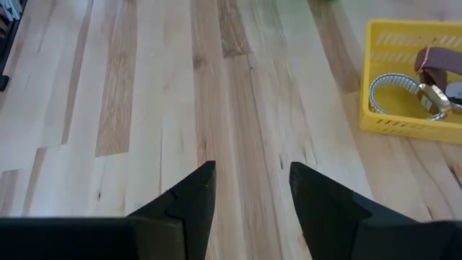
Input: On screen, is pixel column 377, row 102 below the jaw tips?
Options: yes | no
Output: no
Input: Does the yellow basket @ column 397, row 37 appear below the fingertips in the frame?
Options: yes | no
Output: no
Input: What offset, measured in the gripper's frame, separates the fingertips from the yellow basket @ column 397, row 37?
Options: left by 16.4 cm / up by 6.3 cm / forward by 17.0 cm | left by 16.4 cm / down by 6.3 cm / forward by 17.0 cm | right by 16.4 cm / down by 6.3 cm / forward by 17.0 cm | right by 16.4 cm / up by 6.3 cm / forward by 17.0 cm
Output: right by 16.4 cm / up by 6.3 cm / forward by 17.0 cm
